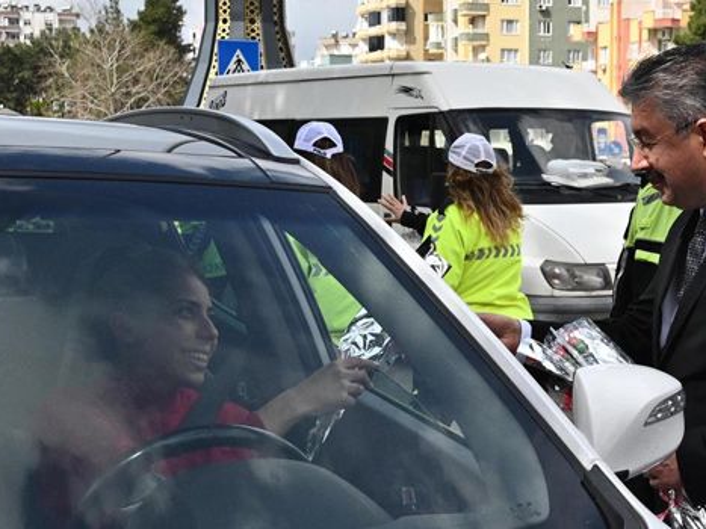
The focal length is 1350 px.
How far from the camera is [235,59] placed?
14281 mm

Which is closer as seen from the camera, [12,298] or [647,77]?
[12,298]

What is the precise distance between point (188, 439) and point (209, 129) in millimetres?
919

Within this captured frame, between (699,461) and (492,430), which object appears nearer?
(492,430)

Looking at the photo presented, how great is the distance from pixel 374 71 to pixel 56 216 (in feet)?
28.6

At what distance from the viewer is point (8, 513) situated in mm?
1782

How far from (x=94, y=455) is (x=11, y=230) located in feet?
1.29

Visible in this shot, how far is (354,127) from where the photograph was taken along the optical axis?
10857 mm

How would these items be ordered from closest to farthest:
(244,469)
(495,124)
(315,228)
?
1. (244,469)
2. (315,228)
3. (495,124)

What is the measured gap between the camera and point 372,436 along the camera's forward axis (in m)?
2.11

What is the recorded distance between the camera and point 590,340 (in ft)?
9.55

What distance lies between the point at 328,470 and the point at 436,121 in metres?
8.15

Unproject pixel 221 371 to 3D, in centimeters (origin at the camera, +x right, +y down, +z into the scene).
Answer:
(-21, 17, 213)

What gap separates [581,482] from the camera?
201 centimetres

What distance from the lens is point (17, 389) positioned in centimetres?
195

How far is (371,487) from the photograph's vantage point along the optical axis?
201 cm

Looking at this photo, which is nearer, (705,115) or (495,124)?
(705,115)

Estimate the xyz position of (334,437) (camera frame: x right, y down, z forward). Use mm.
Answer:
(-28, 269, 2107)

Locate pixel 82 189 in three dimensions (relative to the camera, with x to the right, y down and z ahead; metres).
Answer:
(-0.43, -0.12, 2.17)

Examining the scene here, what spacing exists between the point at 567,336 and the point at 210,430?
1.13 meters

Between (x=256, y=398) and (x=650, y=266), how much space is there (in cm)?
276

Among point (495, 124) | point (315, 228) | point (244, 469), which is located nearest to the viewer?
point (244, 469)

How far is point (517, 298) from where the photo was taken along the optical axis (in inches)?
234
